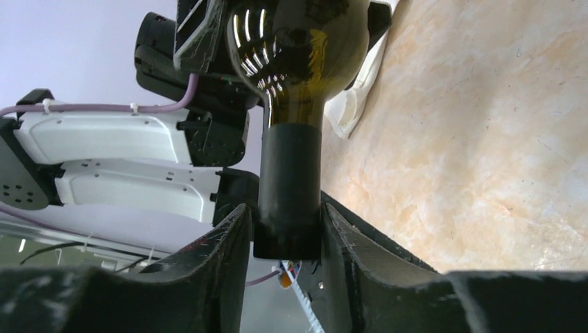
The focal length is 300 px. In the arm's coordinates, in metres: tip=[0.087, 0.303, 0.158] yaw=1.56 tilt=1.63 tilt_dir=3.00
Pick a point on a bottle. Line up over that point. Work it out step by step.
Bottle: pixel (297, 39)
Spot straight below the gripper: (496, 274)
Offset right in the image ≈ 0.066 m (measured parallel to the ground, though from here the point appears left of the landing spot)
Offset up in the image ≈ 0.034 m
Image right, in the arm's axes = (cos(yaw), sin(yaw)) = (cos(1.56), sin(1.56)) = (0.011, 1.000)
Image up, in the arm's axes = (-sin(yaw), cos(yaw)) = (-1.000, 0.011)
Move = offset right × image right + offset up × image up = 0.066 × (0.011, 1.000) + 0.034 × (-1.000, 0.011) = (-0.033, 0.066) m
New position = tip + move = (0.087, 0.303) + (-0.033, 0.066) = (0.054, 0.369) m
Distance to move = √((-0.033)² + 0.066²) = 0.074 m
Lined up already (within 0.02 m)? 0.074 ≥ 0.02, so no
